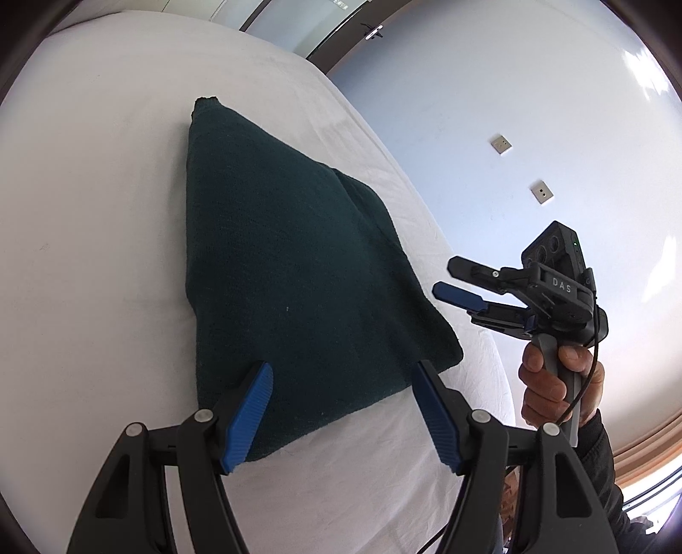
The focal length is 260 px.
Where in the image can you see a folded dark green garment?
(290, 277)

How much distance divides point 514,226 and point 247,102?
1.241 m

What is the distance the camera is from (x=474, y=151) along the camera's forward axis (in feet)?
3.666

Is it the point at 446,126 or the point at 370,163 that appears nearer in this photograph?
the point at 370,163

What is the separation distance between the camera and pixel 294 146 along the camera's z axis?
12.95 inches

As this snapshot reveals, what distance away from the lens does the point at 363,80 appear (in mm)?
1482

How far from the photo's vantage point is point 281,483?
12.3 cm

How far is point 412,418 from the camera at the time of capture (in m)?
0.220

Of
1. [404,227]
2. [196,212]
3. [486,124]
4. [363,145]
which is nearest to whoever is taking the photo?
[196,212]

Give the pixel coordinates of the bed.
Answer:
(106, 212)

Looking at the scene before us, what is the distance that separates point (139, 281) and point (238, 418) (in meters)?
0.118

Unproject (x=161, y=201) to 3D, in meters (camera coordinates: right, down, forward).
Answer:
(-0.143, -0.074, 0.163)

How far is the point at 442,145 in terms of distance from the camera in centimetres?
123.4

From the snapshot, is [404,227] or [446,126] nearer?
[404,227]

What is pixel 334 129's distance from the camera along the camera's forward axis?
46.5cm

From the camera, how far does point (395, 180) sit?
0.513 metres

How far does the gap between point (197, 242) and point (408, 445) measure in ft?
0.760

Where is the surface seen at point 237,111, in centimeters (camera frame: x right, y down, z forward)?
(-14.8, -26.3, 28.5)

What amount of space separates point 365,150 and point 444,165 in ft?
3.297
